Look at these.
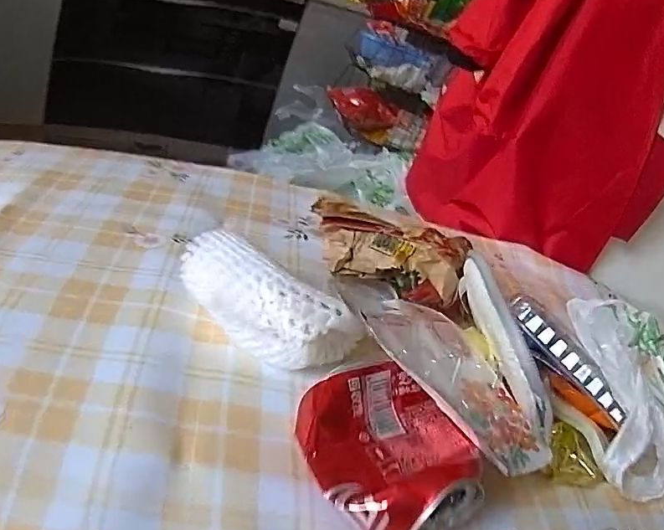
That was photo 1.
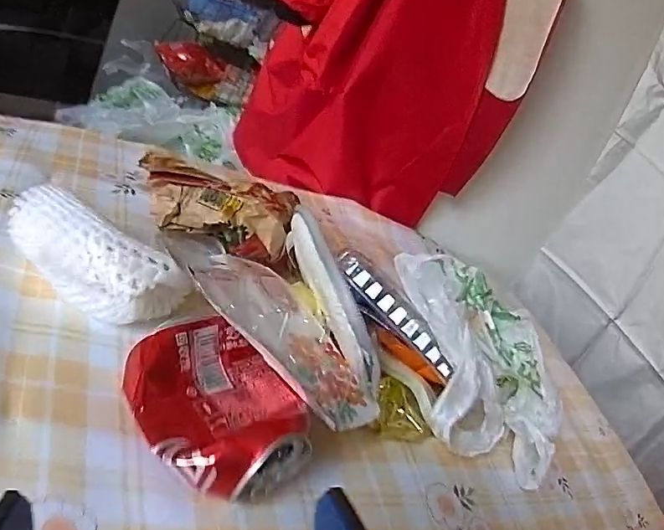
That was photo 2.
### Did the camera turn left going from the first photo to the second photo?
no

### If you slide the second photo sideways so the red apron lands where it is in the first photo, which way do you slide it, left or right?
right

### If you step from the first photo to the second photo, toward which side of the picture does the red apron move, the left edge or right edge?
left edge

